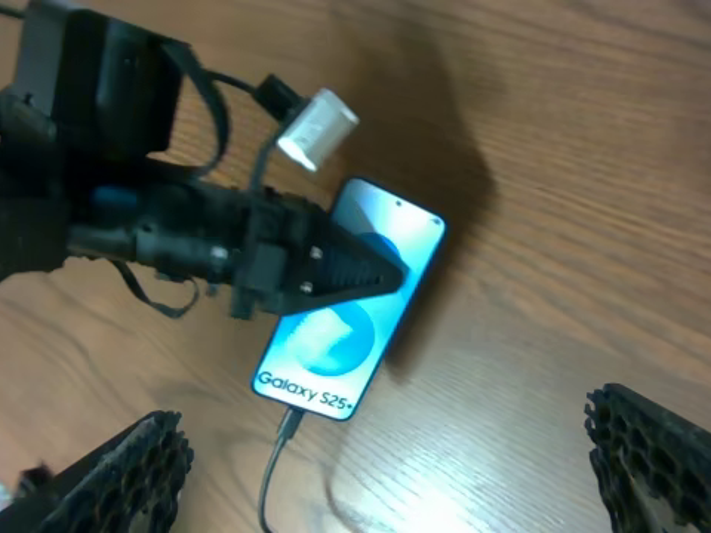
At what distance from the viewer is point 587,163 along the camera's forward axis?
12.96 inches

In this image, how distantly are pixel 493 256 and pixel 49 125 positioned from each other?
0.920 ft

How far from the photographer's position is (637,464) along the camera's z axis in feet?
0.225

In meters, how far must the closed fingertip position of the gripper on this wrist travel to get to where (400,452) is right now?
0.295

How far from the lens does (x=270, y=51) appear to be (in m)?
0.481

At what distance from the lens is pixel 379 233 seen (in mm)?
310

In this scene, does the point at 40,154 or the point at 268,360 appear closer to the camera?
the point at 40,154

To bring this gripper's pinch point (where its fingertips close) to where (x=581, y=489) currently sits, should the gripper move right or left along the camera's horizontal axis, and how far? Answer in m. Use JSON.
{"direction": "right", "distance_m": 0.038}

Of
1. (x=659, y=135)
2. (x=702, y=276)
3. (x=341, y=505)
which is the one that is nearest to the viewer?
(x=702, y=276)

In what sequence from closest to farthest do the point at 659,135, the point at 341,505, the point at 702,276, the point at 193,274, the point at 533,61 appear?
the point at 193,274 < the point at 702,276 < the point at 659,135 < the point at 533,61 < the point at 341,505

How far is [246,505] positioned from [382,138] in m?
0.344

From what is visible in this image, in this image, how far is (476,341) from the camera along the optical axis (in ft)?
1.150

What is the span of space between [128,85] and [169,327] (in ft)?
1.054

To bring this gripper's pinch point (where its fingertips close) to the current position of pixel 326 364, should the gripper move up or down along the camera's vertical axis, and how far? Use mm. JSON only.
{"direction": "down", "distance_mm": 31}

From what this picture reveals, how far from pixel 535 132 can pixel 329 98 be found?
0.565 feet

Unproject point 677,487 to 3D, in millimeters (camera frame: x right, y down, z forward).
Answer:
(46, 31, 66)

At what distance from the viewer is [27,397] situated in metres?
0.604

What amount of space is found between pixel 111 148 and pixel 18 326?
0.524 metres

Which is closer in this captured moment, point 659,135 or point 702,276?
point 702,276

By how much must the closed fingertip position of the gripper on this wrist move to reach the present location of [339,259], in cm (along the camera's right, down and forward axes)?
(-1.1, -3.8, 18.8)

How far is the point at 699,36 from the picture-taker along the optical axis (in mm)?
306

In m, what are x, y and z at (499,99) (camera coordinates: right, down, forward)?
(0.111, -0.128, 0.364)

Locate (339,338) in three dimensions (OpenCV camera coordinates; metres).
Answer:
(-0.010, 0.047, 0.317)

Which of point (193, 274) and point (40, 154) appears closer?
point (40, 154)

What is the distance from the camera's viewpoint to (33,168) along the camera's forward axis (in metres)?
0.229

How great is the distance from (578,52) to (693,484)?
13.87 inches

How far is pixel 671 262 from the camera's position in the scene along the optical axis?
0.978ft
